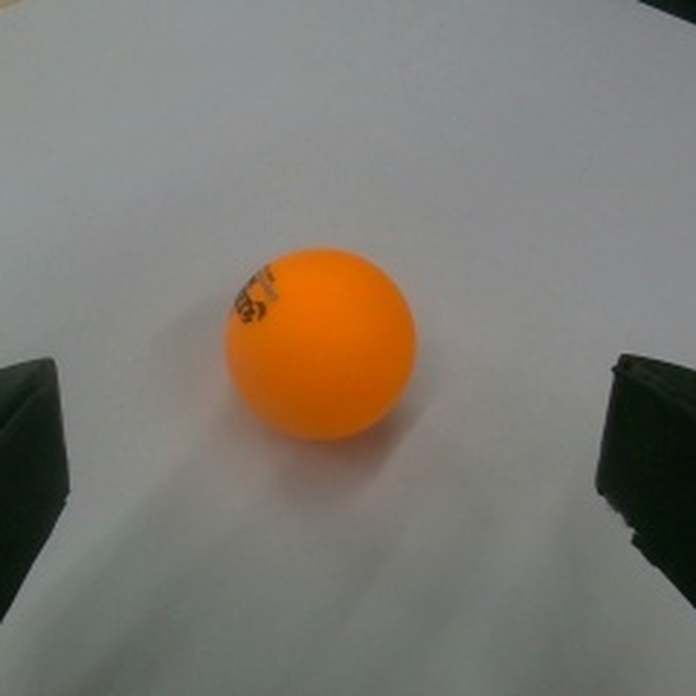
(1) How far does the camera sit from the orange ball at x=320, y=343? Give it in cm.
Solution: about 11.8 cm
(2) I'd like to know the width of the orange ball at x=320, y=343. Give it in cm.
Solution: about 3.8 cm
